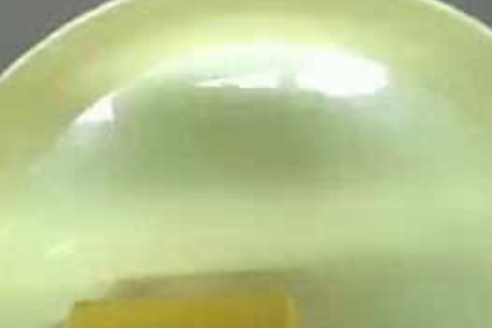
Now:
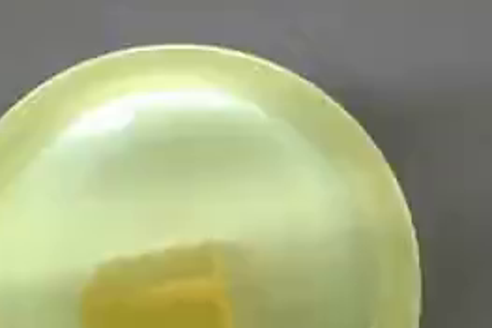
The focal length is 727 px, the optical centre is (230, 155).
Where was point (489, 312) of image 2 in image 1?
out of view
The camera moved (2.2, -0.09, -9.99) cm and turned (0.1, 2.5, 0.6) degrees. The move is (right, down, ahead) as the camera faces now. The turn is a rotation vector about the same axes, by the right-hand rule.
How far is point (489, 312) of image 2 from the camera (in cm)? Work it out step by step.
Match in image 1: out of view, so can't triangulate
Depth ≈ 29.7 cm
